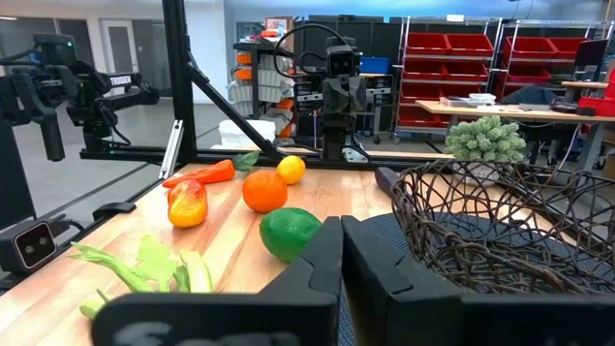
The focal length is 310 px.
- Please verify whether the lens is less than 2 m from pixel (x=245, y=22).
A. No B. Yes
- A
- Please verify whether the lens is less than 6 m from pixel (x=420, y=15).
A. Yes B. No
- A
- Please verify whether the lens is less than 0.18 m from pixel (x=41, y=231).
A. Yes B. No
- B
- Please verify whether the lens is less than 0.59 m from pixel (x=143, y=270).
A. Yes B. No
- A
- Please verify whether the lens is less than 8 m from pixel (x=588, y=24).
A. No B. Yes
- B
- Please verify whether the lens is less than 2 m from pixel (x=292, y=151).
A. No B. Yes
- B
